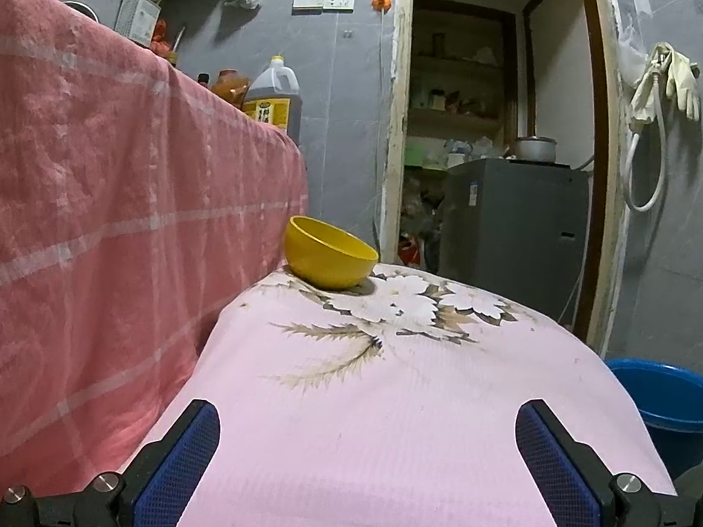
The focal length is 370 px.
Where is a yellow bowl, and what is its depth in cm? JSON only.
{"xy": [326, 256], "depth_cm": 46.8}
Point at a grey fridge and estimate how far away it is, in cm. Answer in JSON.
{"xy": [514, 220], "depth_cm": 129.7}
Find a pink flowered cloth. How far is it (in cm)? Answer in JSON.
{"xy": [366, 526], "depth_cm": 14.3}
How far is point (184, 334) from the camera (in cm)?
32.6
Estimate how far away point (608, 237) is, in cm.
97.0
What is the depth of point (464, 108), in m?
2.013
